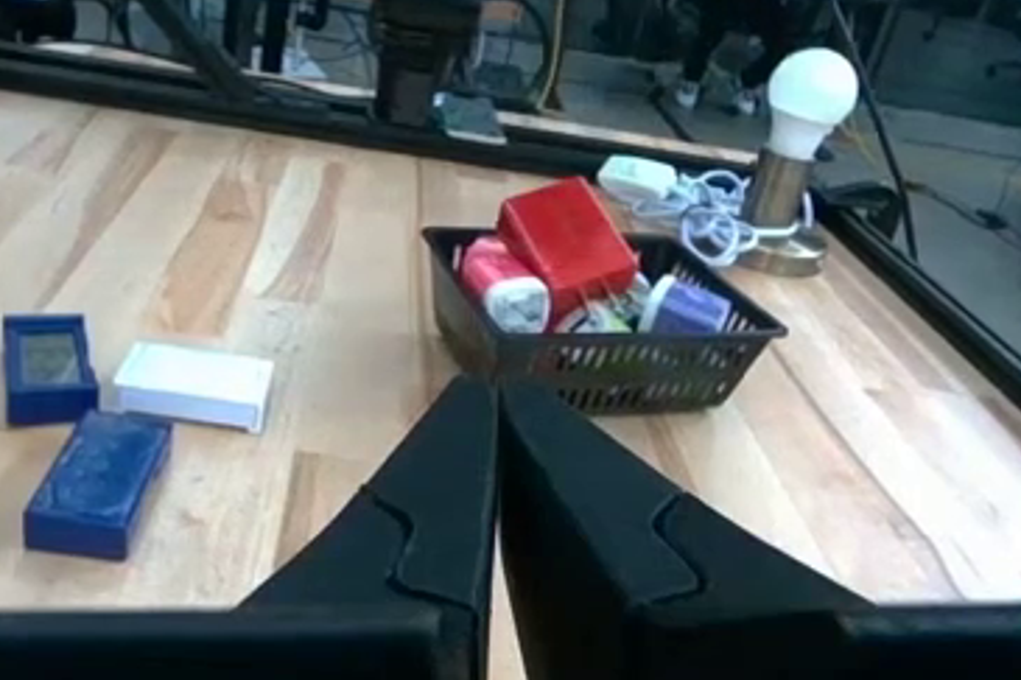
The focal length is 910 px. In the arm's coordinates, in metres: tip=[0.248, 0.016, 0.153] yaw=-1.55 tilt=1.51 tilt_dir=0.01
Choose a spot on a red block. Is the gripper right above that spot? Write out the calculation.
Red block: at (566, 239)
Where the gripper would land: below the picture
Gap right in the picture: about 0.066 m
Gap up in the picture: about 0.303 m
Picture right, in the arm's axes = (cos(yaw), sin(yaw)) = (cos(-1.55), sin(-1.55)) = (0.021, -1.000)
Picture up, in the arm's axes = (-sin(yaw), cos(yaw)) = (1.000, 0.021)
Move = gap right * picture right + gap up * picture up = 0.066 * (0.021, -1.000) + 0.303 * (1.000, 0.021) = (0.304, -0.060) m
Goal = tip + move = (0.248, 0.016) + (0.304, -0.060) = (0.552, -0.044) m
Distance to move = sqrt(0.304^2 + (-0.060)^2) = 0.310 m
Lined up (within 0.02 m)? 0.310 >= 0.02, so no
